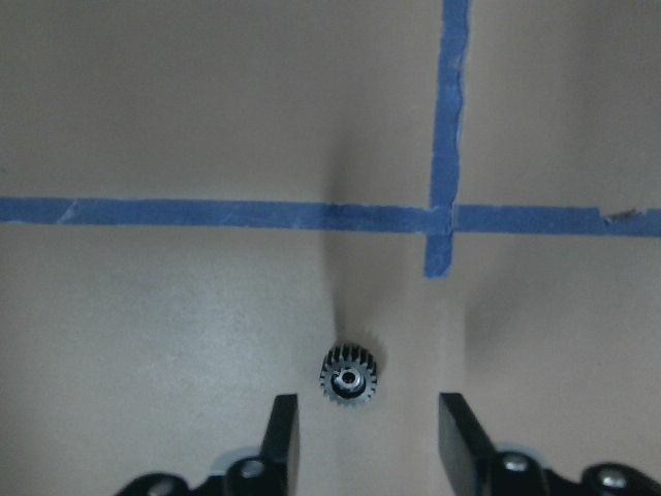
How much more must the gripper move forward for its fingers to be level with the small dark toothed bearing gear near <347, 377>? 1.0 inches
